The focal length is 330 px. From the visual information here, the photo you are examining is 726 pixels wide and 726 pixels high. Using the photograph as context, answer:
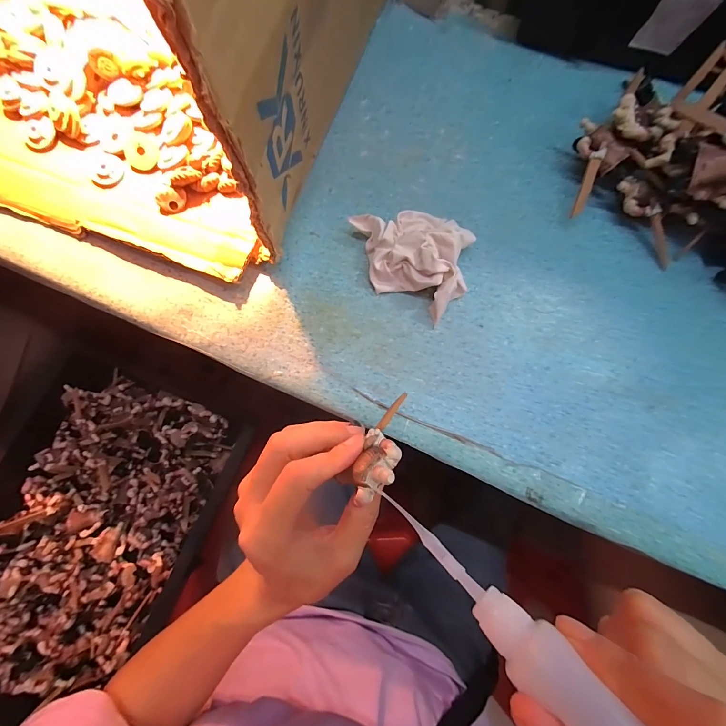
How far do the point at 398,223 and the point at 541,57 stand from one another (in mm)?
248

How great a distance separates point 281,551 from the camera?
0.164m

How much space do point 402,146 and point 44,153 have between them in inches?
12.15

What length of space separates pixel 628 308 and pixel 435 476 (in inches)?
26.14

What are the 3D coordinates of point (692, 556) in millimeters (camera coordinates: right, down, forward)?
(228, 134, 229)

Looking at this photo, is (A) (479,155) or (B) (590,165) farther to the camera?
(A) (479,155)

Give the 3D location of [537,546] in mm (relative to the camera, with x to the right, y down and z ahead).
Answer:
(472, 497, 898)

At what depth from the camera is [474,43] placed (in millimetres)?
327

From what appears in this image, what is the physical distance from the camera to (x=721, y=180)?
0.232 meters

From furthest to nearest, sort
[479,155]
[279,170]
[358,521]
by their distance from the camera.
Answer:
[479,155] > [279,170] > [358,521]

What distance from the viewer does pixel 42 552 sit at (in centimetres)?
45.8

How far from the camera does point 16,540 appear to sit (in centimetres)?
45.7

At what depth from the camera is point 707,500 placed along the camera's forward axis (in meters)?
0.235

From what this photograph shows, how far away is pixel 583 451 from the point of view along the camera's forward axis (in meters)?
0.245

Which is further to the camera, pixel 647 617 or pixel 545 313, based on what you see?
pixel 545 313

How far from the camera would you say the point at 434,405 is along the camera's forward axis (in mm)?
252

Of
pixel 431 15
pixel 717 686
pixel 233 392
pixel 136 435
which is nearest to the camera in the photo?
pixel 717 686

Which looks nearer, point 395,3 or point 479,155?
point 479,155

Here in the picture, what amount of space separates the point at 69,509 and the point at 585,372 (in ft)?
2.203

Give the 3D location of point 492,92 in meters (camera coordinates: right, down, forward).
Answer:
(0.123, -0.257, 0.314)

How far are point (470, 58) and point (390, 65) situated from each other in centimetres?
7.9

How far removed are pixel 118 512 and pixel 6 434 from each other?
0.200 metres

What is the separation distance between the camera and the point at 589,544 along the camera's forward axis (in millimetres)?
451
